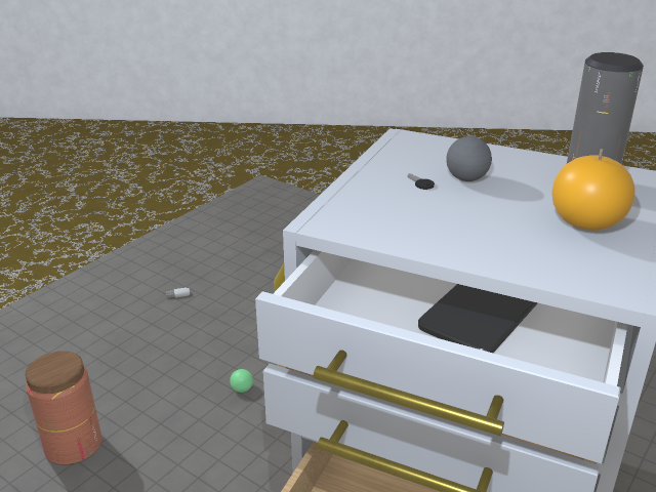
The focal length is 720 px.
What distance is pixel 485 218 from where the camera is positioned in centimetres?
69.6

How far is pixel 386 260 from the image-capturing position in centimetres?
64.4

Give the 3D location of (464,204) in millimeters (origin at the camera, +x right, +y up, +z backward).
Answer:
(137, 42, -722)

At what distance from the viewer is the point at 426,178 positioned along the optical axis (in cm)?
77.4

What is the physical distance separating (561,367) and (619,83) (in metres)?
0.271

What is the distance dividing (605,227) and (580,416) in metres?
0.203

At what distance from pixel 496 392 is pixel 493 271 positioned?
0.113m

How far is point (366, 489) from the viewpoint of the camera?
2.712 ft

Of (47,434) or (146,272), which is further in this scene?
(146,272)

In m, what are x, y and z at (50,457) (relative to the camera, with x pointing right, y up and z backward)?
(-0.377, -0.288, -0.981)

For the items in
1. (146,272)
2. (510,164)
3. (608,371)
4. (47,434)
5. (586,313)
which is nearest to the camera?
(608,371)

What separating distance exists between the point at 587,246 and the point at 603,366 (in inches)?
4.20

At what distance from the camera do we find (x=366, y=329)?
0.573 meters

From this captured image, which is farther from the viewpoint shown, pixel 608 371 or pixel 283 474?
pixel 283 474

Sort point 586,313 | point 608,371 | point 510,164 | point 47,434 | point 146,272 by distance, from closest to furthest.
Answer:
point 608,371, point 586,313, point 510,164, point 47,434, point 146,272

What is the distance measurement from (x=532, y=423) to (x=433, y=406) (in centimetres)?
7.9

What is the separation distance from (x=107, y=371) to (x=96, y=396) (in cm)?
5.7

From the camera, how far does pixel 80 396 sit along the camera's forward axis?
0.946 metres

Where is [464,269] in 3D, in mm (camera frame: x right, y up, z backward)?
(117, -20, -619)

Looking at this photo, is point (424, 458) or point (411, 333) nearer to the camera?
point (411, 333)

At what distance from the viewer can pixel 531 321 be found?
68.7 centimetres

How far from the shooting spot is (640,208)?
714 mm

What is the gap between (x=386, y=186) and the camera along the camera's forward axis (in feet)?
2.490
